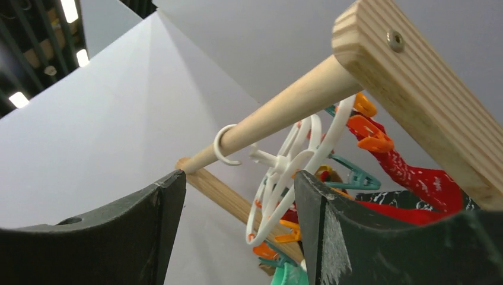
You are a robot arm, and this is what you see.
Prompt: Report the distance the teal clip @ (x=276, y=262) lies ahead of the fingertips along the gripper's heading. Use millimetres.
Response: Roughly 22 millimetres

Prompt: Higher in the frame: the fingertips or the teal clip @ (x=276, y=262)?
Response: The fingertips

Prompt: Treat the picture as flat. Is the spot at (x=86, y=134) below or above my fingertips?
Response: Above

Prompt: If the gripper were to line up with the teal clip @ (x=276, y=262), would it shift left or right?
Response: Right

